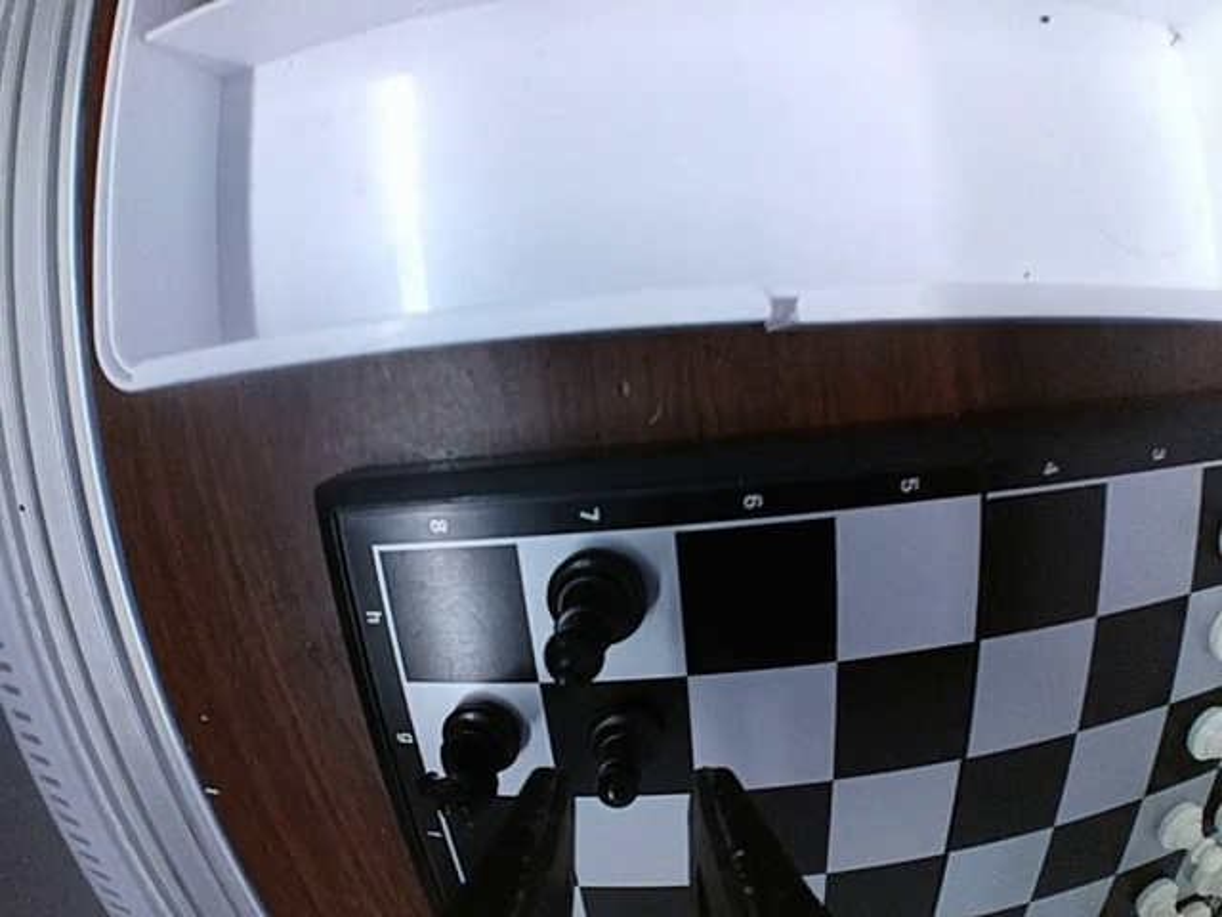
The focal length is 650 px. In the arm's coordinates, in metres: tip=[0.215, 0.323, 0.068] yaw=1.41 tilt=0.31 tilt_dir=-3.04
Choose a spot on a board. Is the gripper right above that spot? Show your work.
Board: pixel (930, 631)
Where the gripper would land: (645, 693)
Error right in the image: about 0.060 m
Error up in the image: about 0.013 m
Image right, in the arm's axes = (cos(yaw), sin(yaw)) = (cos(1.41), sin(1.41)) = (0.160, 0.987)
Image up, in the arm's axes = (-sin(yaw), cos(yaw)) = (-0.987, 0.160)
Move = error right * image right + error up * image up = 0.060 * (0.160, 0.987) + 0.013 * (-0.987, 0.160) = (-0.003, 0.061) m
Target = tip + move = (0.215, 0.323) + (-0.003, 0.061) = (0.212, 0.384) m
Distance to move = sqrt((-0.003)^2 + 0.061^2) = 0.061 m
Lined up (within 0.02 m)? 0.061 >= 0.02, so no
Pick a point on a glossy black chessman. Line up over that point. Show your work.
Glossy black chessman: pixel (596, 591)
Where the gripper would land: (645, 693)
Error right in the image: about -0.009 m
Error up in the image: about 0.026 m
Image right, in the arm's axes = (cos(yaw), sin(yaw)) = (cos(1.41), sin(1.41)) = (0.160, 0.987)
Image up, in the arm's axes = (-sin(yaw), cos(yaw)) = (-0.987, 0.160)
Move = error right * image right + error up * image up = -0.009 * (0.160, 0.987) + 0.026 * (-0.987, 0.160) = (-0.027, -0.005) m
Target = tip + move = (0.215, 0.323) + (-0.027, -0.005) = (0.188, 0.318) m
Distance to move = sqrt((-0.027)^2 + (-0.005)^2) = 0.027 m
Lined up before the move (within 0.02 m)? 0.027 >= 0.02, so no
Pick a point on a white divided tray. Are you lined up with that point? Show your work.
White divided tray: pixel (340, 176)
Where the gripper would land: (645, 693)
Error right in the image: about -0.069 m
Error up in the image: about 0.115 m
Image right, in the arm's axes = (cos(yaw), sin(yaw)) = (cos(1.41), sin(1.41)) = (0.160, 0.987)
Image up, in the arm's axes = (-sin(yaw), cos(yaw)) = (-0.987, 0.160)
Move = error right * image right + error up * image up = -0.069 * (0.160, 0.987) + 0.115 * (-0.987, 0.160) = (-0.125, -0.050) m
Target = tip + move = (0.215, 0.323) + (-0.125, -0.050) = (0.090, 0.273) m
Distance to move = sqrt((-0.125)^2 + (-0.050)^2) = 0.135 m
Lined up (within 0.02 m)? 0.135 >= 0.02, so no
